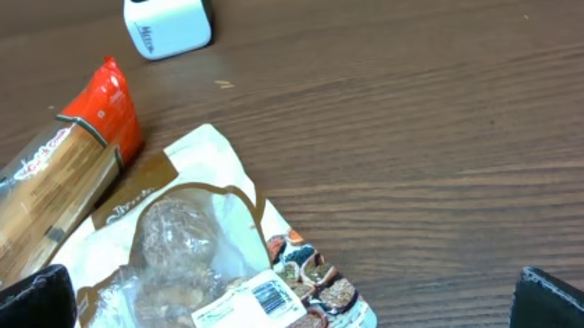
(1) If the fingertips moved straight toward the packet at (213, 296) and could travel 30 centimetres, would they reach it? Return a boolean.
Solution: true
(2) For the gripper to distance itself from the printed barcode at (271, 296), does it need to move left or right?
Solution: right
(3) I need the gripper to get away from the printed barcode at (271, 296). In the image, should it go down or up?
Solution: up
